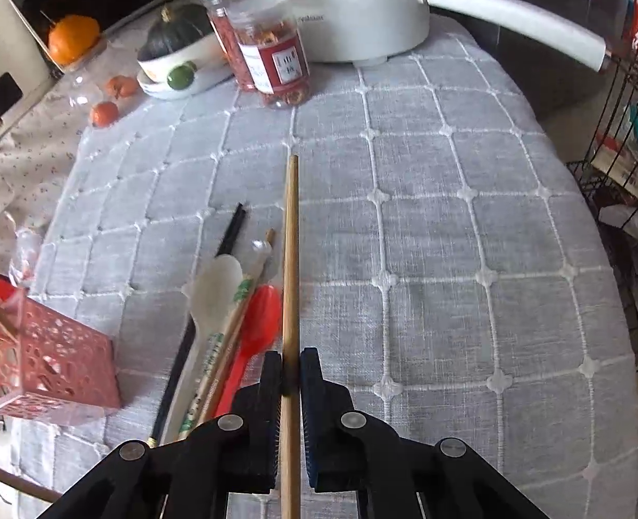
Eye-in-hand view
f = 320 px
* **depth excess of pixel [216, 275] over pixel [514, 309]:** 3.4 cm
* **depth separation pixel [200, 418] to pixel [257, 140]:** 11.2 cm
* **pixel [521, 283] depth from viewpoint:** 18.8 cm
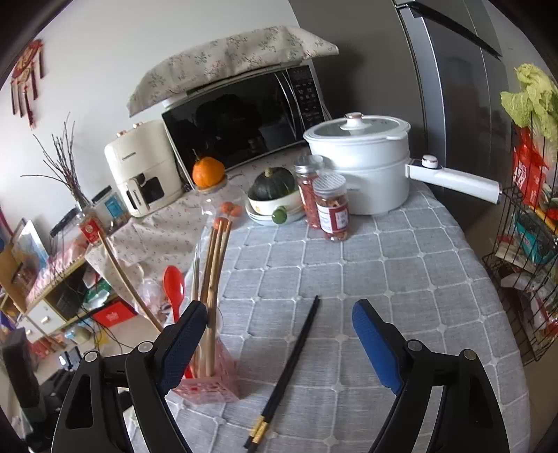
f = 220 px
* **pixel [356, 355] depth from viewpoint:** 23.3 cm
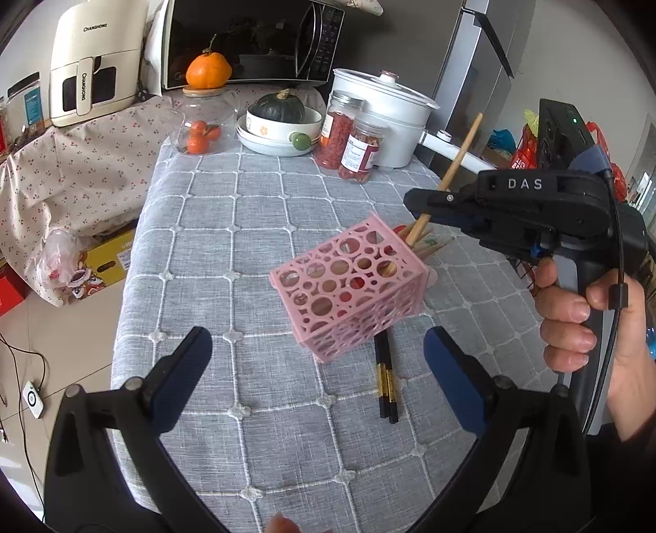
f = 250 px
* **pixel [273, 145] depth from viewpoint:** 40.5 cm
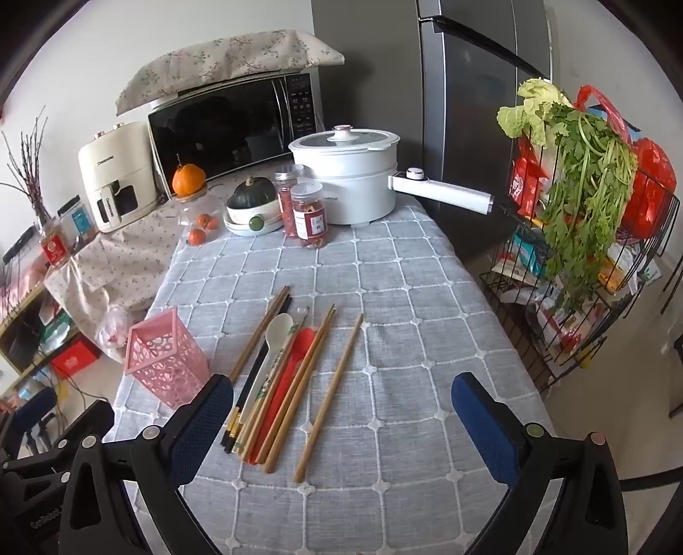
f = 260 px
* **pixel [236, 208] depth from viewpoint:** 51.5 cm
